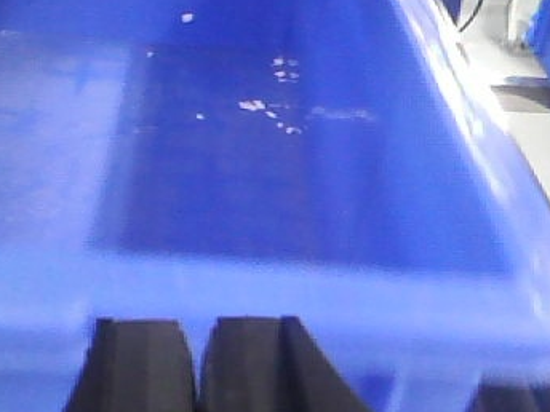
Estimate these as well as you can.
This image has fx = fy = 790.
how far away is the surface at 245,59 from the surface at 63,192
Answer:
21.5 centimetres
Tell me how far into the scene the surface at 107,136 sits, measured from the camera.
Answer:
51.8 centimetres
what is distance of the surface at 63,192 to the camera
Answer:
46.6 centimetres
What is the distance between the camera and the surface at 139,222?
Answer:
45.4 centimetres
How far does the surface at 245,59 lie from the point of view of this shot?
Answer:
62.0 centimetres
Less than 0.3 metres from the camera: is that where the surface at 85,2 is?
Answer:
no
